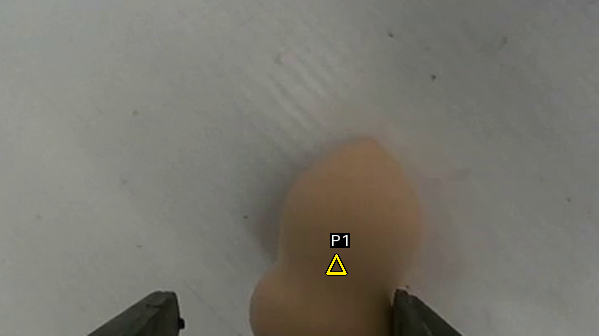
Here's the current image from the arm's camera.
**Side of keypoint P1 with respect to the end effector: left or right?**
right

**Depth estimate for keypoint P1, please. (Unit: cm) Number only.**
15.2

